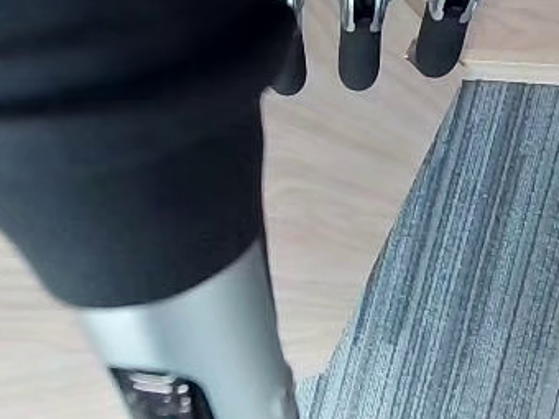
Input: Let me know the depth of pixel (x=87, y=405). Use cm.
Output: About 37 centimeters.
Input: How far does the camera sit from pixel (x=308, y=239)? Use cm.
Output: Around 49 centimeters.
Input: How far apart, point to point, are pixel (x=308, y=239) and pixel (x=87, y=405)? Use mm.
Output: They're about 234 millimeters apart.
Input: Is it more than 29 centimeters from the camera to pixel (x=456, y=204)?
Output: Yes
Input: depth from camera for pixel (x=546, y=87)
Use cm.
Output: Looks like 58 centimeters.
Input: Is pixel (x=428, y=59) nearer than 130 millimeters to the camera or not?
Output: No
